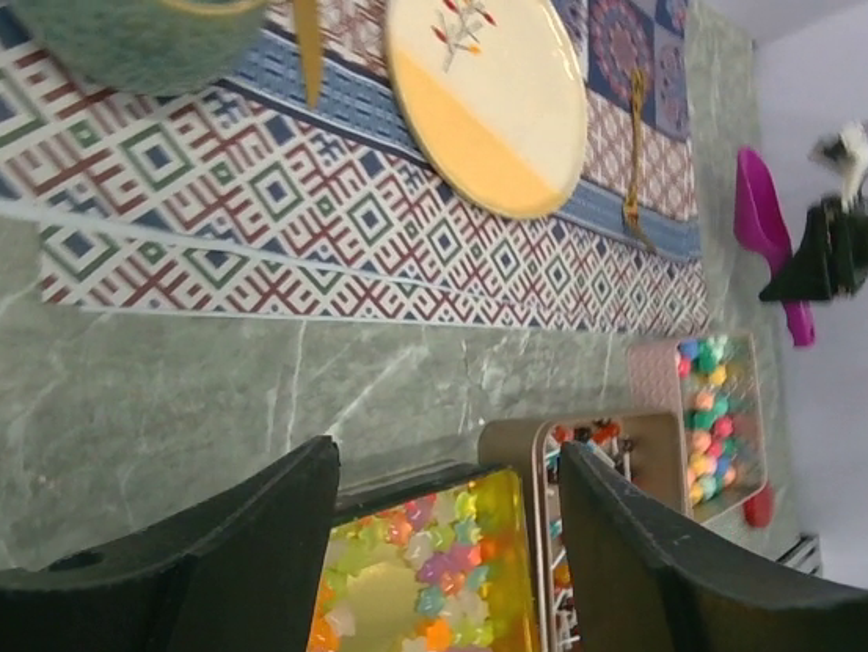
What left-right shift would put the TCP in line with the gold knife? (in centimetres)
Left: 9.2 cm.
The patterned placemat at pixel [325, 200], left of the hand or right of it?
Left.
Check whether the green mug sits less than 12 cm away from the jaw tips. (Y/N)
N.
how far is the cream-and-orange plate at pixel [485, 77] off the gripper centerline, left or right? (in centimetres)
Right: 1.1 cm.
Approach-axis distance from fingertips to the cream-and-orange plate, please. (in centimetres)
37.6 cm.
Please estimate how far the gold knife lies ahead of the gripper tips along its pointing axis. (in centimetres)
30.3 cm.
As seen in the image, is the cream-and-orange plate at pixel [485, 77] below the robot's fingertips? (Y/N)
N.
